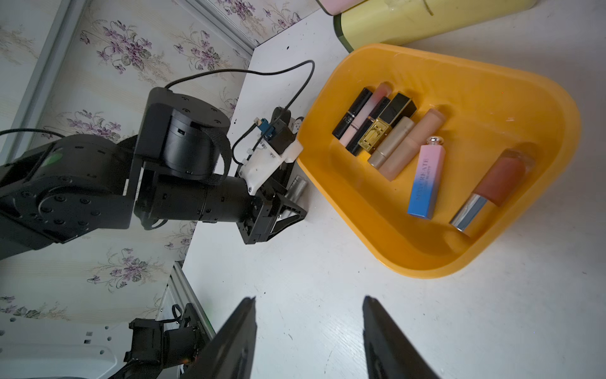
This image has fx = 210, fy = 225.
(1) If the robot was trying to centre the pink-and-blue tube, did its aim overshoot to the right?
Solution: no
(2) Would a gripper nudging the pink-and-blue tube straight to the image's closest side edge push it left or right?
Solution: right
